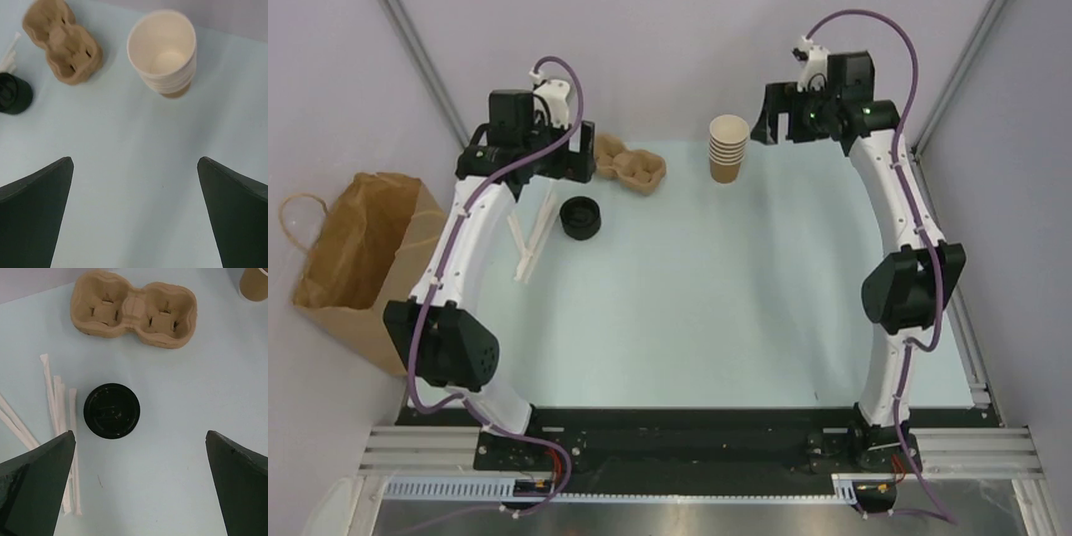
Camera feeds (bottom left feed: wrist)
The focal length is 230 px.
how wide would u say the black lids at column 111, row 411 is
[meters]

It measures about 0.089 meters.

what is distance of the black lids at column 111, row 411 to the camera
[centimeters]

Maybe 38.2 centimeters.

